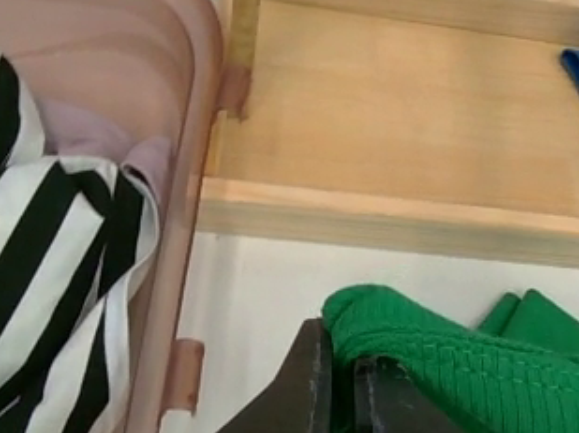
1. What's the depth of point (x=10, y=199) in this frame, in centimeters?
It's 39.7 centimeters away.
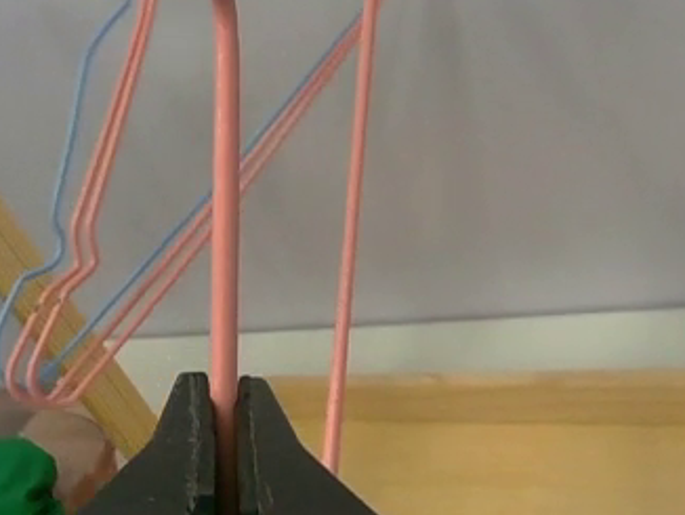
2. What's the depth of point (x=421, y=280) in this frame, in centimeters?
It's 84.5 centimeters away.
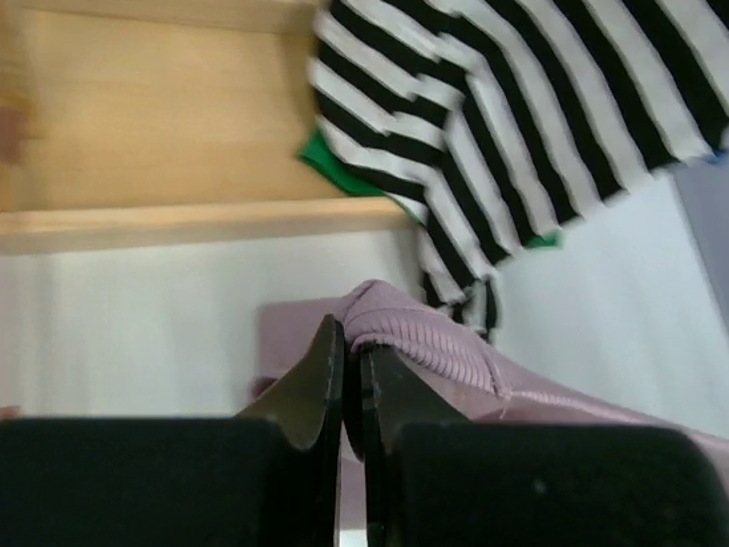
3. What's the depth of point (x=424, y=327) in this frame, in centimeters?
It's 13.5 centimeters away.
